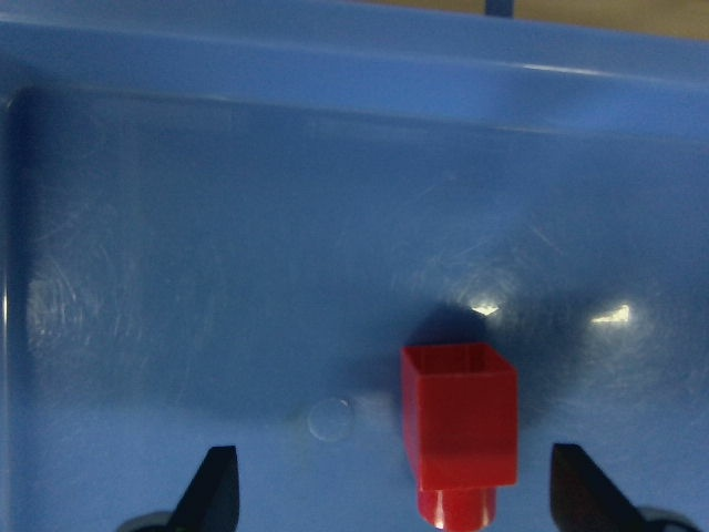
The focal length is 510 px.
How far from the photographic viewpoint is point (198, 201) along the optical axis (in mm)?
172

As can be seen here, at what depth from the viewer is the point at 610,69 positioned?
0.14m

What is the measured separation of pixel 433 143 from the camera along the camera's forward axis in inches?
6.94

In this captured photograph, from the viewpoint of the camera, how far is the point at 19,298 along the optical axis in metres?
0.17

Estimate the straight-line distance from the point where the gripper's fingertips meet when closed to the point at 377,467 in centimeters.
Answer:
3.3

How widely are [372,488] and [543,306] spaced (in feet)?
0.30

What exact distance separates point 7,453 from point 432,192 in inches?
6.82

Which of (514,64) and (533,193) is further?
(533,193)

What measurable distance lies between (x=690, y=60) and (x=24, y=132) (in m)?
0.20

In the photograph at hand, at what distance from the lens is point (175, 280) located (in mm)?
175

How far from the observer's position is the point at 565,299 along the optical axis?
0.611 feet

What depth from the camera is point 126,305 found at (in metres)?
0.17

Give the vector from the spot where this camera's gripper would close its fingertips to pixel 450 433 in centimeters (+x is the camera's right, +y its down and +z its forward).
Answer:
(1.6, -0.8, -0.6)

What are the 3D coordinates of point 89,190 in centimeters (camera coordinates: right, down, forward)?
(-8.9, -2.5, 16.9)

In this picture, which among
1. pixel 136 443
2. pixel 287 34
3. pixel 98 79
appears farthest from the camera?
pixel 136 443

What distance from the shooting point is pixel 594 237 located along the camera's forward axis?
184 mm

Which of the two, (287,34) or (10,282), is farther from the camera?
(10,282)

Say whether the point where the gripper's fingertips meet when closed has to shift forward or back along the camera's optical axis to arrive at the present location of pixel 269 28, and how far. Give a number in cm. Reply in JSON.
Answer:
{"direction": "back", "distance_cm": 2.5}

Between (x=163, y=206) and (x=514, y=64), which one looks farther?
(x=163, y=206)

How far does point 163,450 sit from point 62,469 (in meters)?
0.04

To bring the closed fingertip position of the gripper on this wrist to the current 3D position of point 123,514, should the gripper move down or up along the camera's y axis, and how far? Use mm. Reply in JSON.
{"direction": "down", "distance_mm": 31}

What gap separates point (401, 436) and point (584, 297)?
8.4 centimetres

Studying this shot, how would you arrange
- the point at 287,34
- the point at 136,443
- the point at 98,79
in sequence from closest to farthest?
the point at 287,34, the point at 98,79, the point at 136,443

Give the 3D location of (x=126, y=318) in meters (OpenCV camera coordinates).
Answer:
(-0.079, 0.018, 0.175)

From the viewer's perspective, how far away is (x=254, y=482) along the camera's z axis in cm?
18.6

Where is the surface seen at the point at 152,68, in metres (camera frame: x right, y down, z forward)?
(-0.061, -0.058, 0.151)

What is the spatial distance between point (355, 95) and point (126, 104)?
0.07 meters
